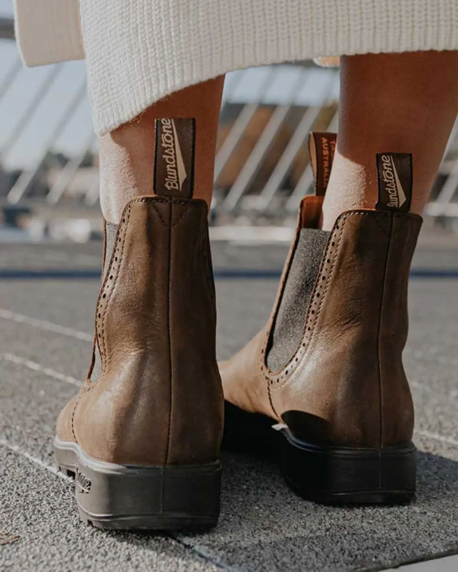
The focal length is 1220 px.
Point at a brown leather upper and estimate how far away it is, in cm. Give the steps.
Position in the image: (153, 345)
Endpoints: (142, 462), (169, 199)
Span in pixels = √((169 − 142)² + (462 − 199)²) = 264 px
Actual span ≈ 15.7 cm
Depth = focal length × actual span / span in pixels = 1220 × 15.7 / 264 = 72.6 cm
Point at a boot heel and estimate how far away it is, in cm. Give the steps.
Position in the image: (141, 492)
Endpoints: (59, 466), (218, 505)
Span in pixels = √((218 − 59)² + (505 − 466)²) = 164 px
Actual span ≈ 9.4 cm
Depth = focal length × actual span / span in pixels = 1220 × 9.4 / 164 = 69.9 cm
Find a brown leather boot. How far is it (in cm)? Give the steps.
Position in the image: (338, 354)
Endpoints: (315, 500), (386, 153)
Span in pixels = √((386 − 315)² + (500 − 153)²) = 354 px
Actual span ≈ 22.4 cm
Depth = focal length × actual span / span in pixels = 1220 × 22.4 / 354 = 77.2 cm
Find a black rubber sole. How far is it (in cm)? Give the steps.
Position in the image: (327, 464)
Endpoints: (224, 432), (413, 492)
Span in pixels = √((413 − 224)² + (492 − 432)²) = 198 px
Actual span ≈ 12.4 cm
Depth = focal length × actual span / span in pixels = 1220 × 12.4 / 198 = 76.4 cm
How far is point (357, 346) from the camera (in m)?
0.770
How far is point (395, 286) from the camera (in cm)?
77.6
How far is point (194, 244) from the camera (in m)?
0.726
